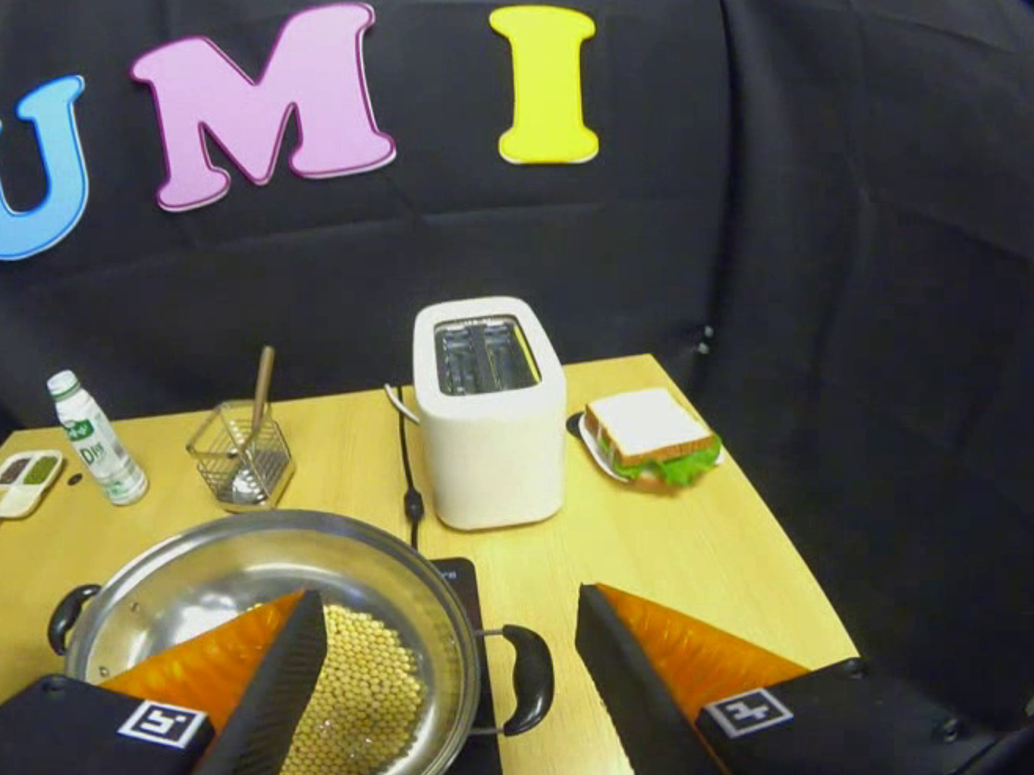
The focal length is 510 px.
<question>After mirroring the image top-to-bottom, is the pot near 205,580 on the right or left side?</question>
<answer>left</answer>
<question>Would the pot near 205,580 get closer to the centre if the camera's view shifted left?</question>
<answer>yes</answer>
